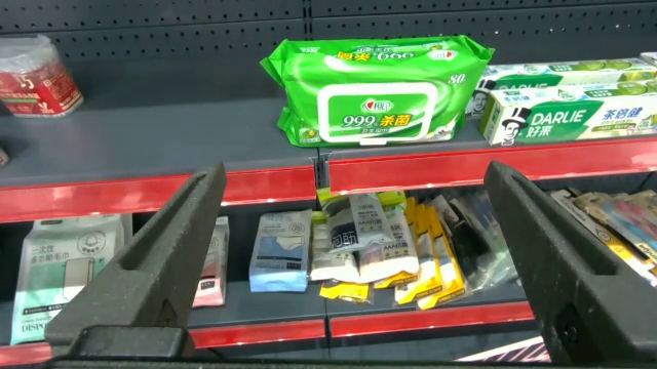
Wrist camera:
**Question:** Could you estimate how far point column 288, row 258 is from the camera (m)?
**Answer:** The camera is 0.715 meters from point column 288, row 258.

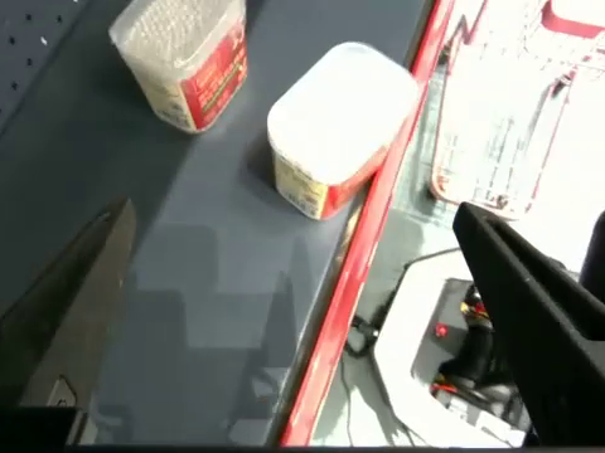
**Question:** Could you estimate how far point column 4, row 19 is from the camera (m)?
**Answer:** The camera is 0.253 meters from point column 4, row 19.

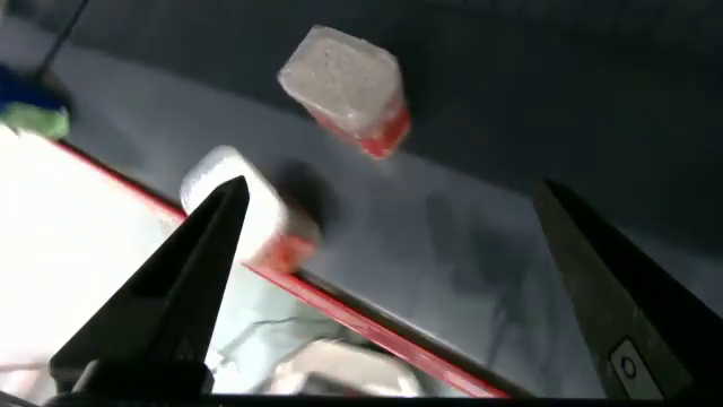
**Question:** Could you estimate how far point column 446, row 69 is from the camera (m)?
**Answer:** The camera is 0.339 meters from point column 446, row 69.

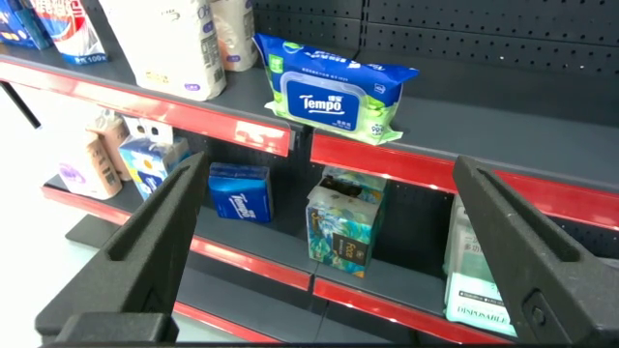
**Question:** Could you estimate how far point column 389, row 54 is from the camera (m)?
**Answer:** The camera is 0.570 meters from point column 389, row 54.

